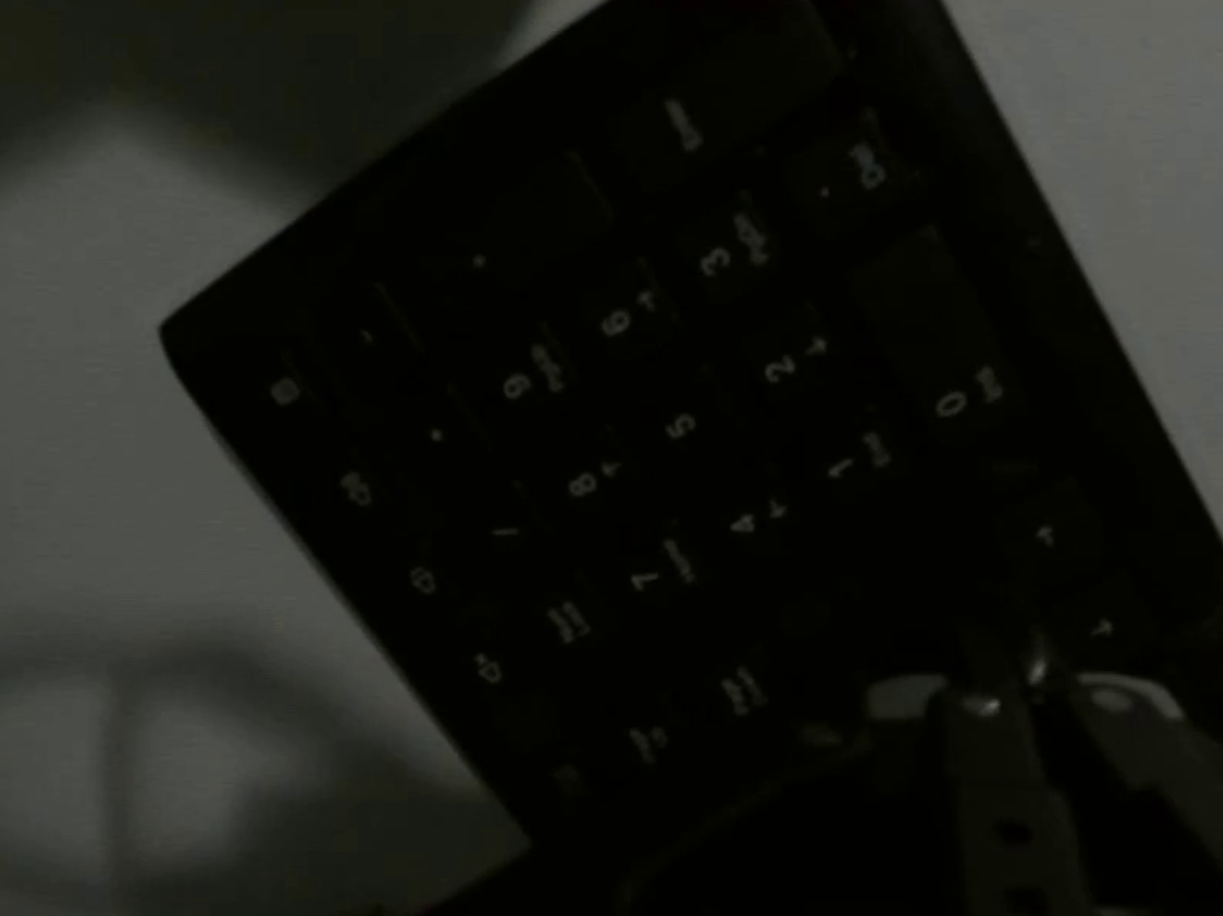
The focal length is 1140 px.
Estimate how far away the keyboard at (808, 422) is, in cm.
19.3
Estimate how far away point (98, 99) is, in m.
0.202
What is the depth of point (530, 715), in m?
0.206
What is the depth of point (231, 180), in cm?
20.4
